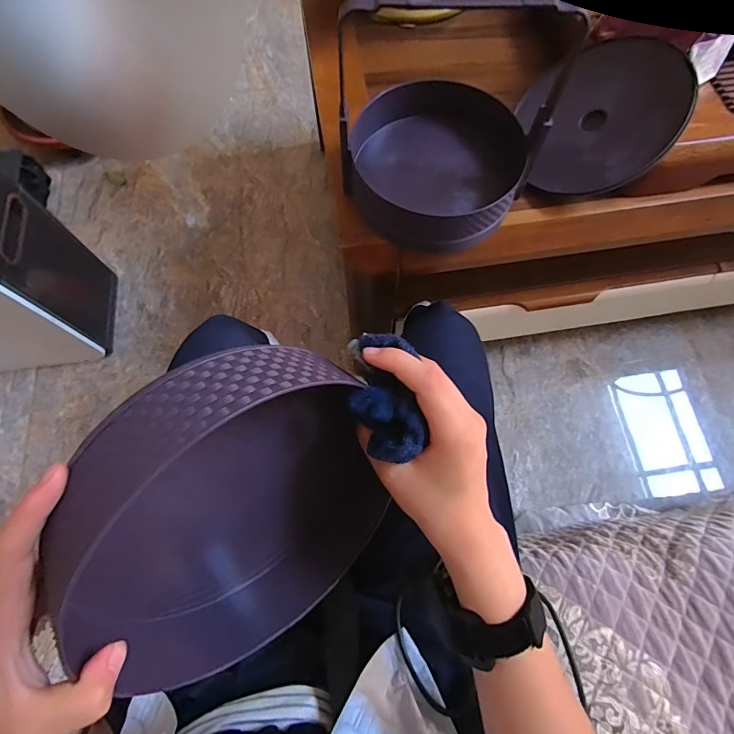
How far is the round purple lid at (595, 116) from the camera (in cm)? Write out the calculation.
Edges: (514, 112), (693, 112)
True span ≈ 22.4 cm
Span in pixels = 693 − 514 = 179 px
Focal length ≈ 420 px
Depth = focal length × true span ÷ span in pixels = 420 × 22.4 ÷ 179 = 52.6 cm
